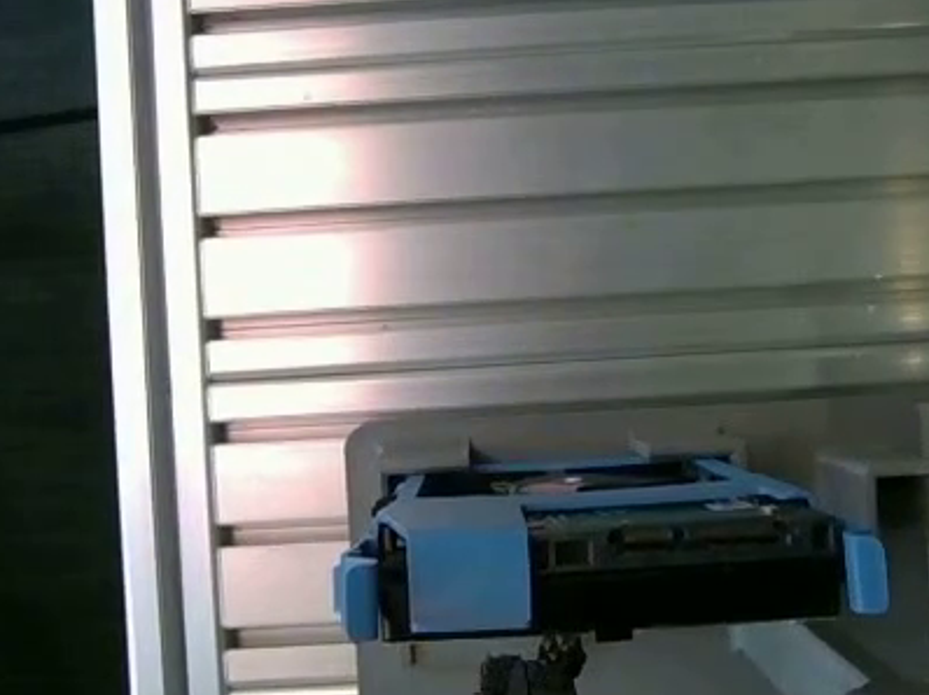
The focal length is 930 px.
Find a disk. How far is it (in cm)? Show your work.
Pixel: (601, 544)
Edges: (337, 562), (875, 534)
Apparent size = sqrt((875 - 337)**2 + (562 - 534)**2) = 539 px
Physical size ~ 11.4 cm
Depth = focal length * physical size / apparent size = 930 * 11.4 / 539 = 19.7 cm
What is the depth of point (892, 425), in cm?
35.0
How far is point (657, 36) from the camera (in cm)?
35.7
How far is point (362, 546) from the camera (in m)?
0.21
